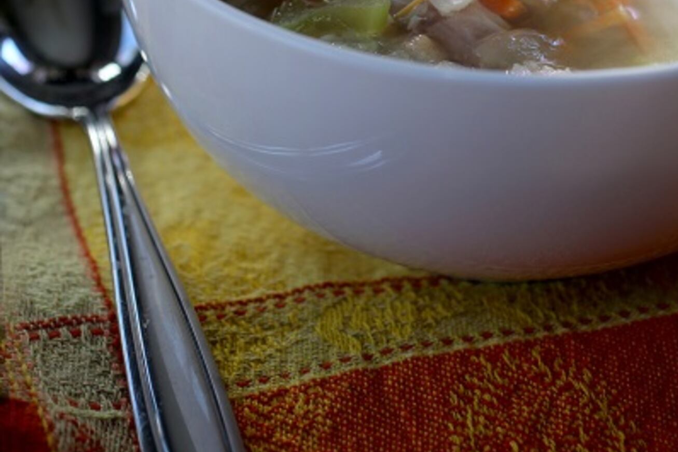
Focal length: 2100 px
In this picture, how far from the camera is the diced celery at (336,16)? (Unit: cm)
42.2

